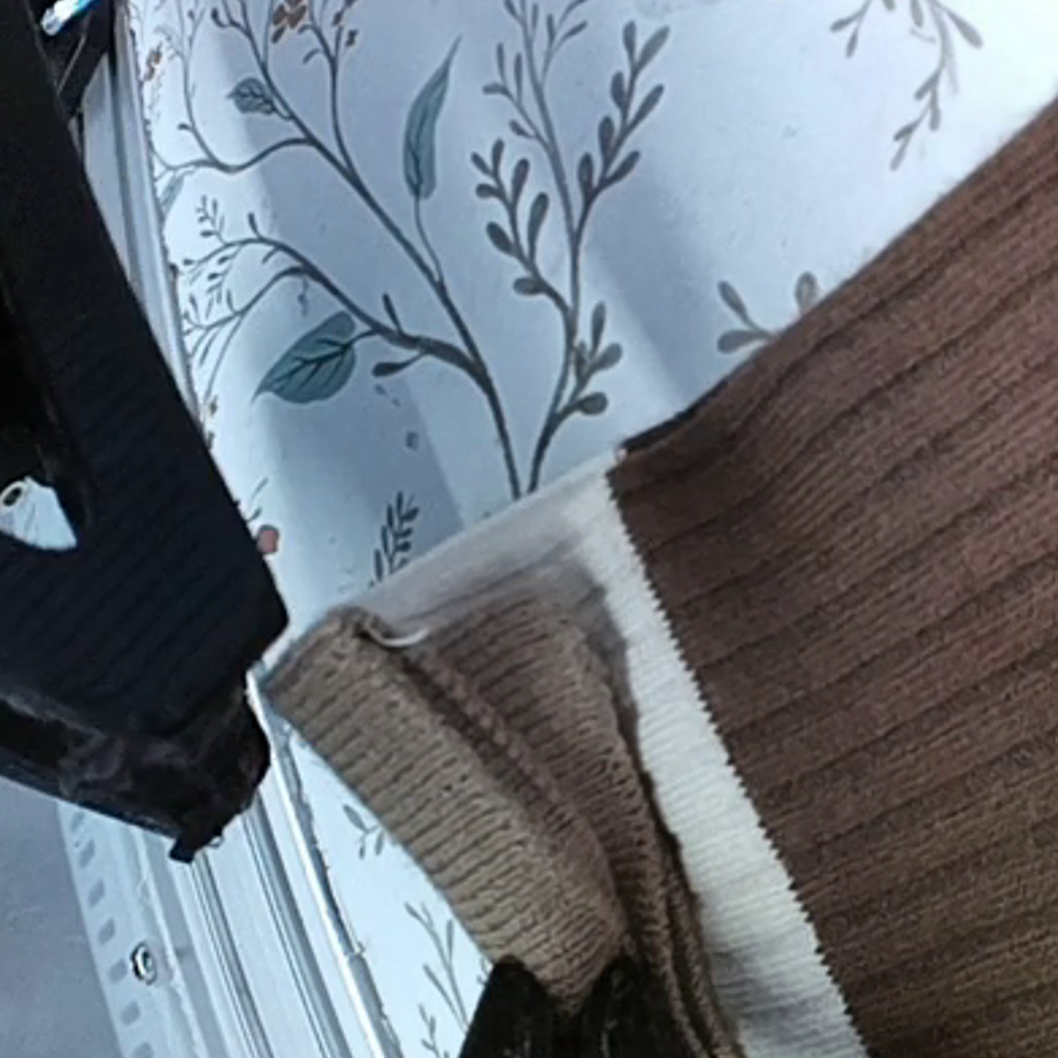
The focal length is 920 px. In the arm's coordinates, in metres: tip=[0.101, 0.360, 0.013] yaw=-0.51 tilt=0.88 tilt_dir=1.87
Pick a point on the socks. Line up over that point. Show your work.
Socks: at (1016, 667)
Where the gripper would land: (625, 970)
Gap right in the picture ≈ 0.047 m
Gap up in the picture ≈ 0.037 m
Picture right, in the arm's axes = (cos(yaw), sin(yaw)) = (cos(-0.51), sin(-0.51)) = (0.873, -0.488)
Picture up, in the arm's axes = (-sin(yaw), cos(yaw)) = (0.488, 0.873)
Move = gap right × picture right + gap up × picture up = 0.047 × (0.873, -0.488) + 0.037 × (0.488, 0.873) = (0.059, 0.009) m
Target = tip + move = (0.101, 0.360) + (0.059, 0.009) = (0.160, 0.369) m
Distance to move = √(0.059² + 0.009²) = 0.060 m
Lined up to begin with (within 0.02 m)? 0.060 ≥ 0.02, so no
